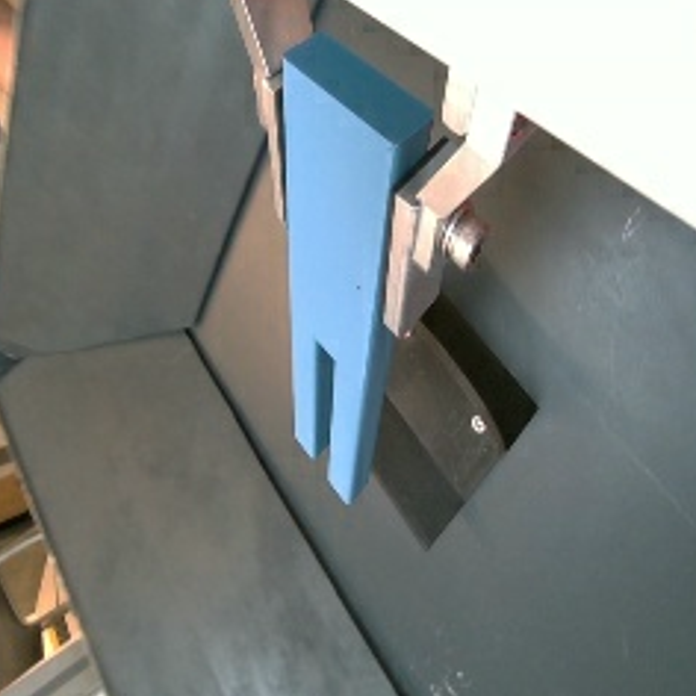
Question: What's the depth of pixel (187, 275) in this frame?
A. 47.9 centimeters
B. 96.9 centimeters
Answer: A. 47.9 centimeters

Question: Give the depth of pixel (39, 166) relative to the camera.
A. 11.3 centimeters
B. 41.6 centimeters
C. 21.7 centimeters
Answer: B. 41.6 centimeters

Question: Distance of pixel (523, 449) from camera < 70 centimeters?
A. No
B. Yes
Answer: B. Yes

Question: What depth would a depth sensor at the camera report for pixel (213, 685)?
A. 87.0 centimeters
B. 41.0 centimeters
C. 184.6 centimeters
Answer: B. 41.0 centimeters

Question: how far pixel (414, 225) from pixel (523, 449)
A. 25.9 centimeters
B. 14.1 centimeters
C. 7.7 centimeters
D. 47.4 centimeters
Answer: A. 25.9 centimeters

Question: Relative to the camera, is pixel (402, 667) farther off than pixel (352, 449)?
A. No
B. Yes
Answer: B. Yes

Question: Using depth, how far is pixel (402, 667) from pixel (187, 275)?
A. 35.4 centimeters
B. 62.9 centimeters
C. 11.2 centimeters
D. 19.9 centimeters
Answer: A. 35.4 centimeters

Question: the depth at pixel (414, 225)?
A. 10.4 centimeters
B. 6.0 centimeters
C. 2.0 centimeters
D. 3.5 centimeters
Answer: A. 10.4 centimeters

